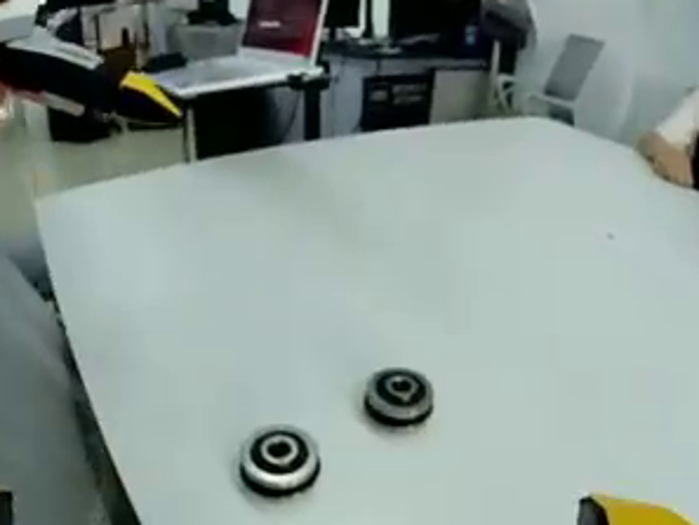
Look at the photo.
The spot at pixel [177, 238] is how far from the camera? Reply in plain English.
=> The depth of the spot at pixel [177, 238] is 19.2 inches.
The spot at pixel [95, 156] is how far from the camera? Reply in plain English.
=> The depth of the spot at pixel [95, 156] is 109.5 inches.
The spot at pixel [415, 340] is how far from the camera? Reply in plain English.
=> The depth of the spot at pixel [415, 340] is 14.7 inches.
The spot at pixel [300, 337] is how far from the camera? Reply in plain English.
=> The depth of the spot at pixel [300, 337] is 14.4 inches.
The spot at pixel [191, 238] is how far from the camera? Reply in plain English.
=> The depth of the spot at pixel [191, 238] is 19.3 inches.
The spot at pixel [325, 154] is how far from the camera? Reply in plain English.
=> The depth of the spot at pixel [325, 154] is 30.4 inches.
